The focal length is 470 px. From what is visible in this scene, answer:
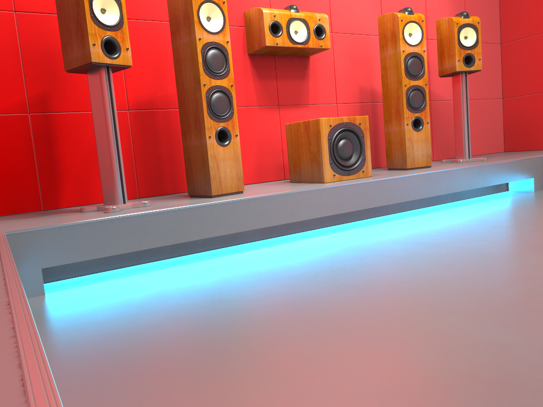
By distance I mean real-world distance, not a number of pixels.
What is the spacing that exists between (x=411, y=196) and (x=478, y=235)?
2.16 feet

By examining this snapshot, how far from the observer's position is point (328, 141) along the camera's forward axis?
2611mm

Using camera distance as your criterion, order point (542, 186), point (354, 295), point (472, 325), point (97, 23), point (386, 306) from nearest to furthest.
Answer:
point (472, 325) → point (386, 306) → point (354, 295) → point (97, 23) → point (542, 186)

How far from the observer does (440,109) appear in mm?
3982

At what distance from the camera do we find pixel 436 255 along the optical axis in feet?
5.94

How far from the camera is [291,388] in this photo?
0.90 m

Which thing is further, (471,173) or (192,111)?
(471,173)

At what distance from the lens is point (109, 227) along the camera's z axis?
1851mm

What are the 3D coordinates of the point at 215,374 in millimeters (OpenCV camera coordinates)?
(-119, 360, 987)

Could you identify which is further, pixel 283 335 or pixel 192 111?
pixel 192 111

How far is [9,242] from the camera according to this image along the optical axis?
5.50ft

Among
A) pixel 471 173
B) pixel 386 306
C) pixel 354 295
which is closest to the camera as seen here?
pixel 386 306

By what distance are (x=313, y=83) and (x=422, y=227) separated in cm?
138

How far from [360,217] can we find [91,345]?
6.19 ft

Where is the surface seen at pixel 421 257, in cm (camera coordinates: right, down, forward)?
(58, 21, 181)

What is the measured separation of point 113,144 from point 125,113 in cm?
58

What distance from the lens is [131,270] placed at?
2.03m

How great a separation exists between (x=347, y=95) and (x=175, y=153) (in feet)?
4.59

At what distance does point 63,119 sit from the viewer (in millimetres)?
2469

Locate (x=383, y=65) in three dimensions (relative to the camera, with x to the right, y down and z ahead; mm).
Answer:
(761, -934, 3192)

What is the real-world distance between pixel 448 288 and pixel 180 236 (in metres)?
1.10

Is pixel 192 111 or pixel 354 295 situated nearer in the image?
pixel 354 295

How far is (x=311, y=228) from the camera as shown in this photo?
2610 mm
